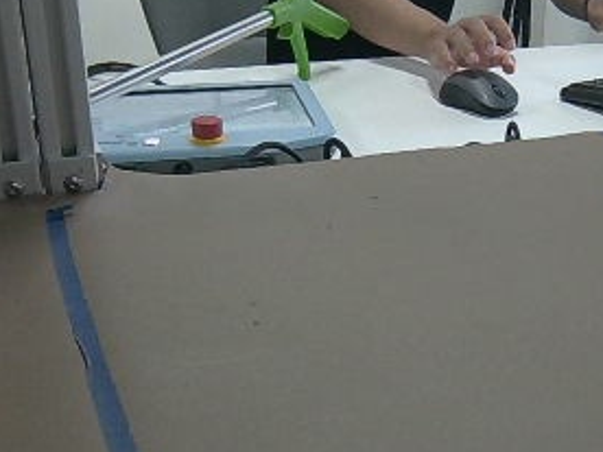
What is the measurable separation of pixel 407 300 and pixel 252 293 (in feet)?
0.253

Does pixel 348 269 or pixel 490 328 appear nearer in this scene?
pixel 490 328

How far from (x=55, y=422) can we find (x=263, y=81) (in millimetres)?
815

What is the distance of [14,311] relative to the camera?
1.640 feet

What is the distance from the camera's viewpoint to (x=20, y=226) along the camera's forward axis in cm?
59.7

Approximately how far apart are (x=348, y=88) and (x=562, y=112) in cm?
27.5

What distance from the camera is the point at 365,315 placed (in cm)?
48.7

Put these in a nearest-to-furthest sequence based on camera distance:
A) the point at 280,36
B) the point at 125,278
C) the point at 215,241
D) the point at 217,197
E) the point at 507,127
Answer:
the point at 125,278 → the point at 215,241 → the point at 217,197 → the point at 507,127 → the point at 280,36

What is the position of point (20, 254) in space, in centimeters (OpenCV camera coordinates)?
(-14.6, 1.6, 56.2)

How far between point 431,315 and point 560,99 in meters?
0.824

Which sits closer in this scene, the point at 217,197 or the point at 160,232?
the point at 160,232

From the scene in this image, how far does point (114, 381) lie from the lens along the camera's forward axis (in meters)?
0.437

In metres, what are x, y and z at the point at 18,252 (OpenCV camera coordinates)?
(-0.148, 0.015, 0.565)

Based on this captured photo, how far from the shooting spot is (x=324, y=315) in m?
0.488

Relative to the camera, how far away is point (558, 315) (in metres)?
0.483

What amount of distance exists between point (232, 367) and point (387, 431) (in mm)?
82

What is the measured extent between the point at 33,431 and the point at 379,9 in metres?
0.995

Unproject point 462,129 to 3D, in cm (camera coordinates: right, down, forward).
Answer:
(17.7, -10.7, 112.1)

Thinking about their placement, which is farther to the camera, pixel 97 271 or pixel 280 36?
pixel 280 36

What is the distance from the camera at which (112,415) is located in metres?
0.412

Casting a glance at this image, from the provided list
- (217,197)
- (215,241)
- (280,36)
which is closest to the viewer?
(215,241)

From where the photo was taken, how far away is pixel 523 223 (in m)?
0.595

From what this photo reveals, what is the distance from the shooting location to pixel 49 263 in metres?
0.550
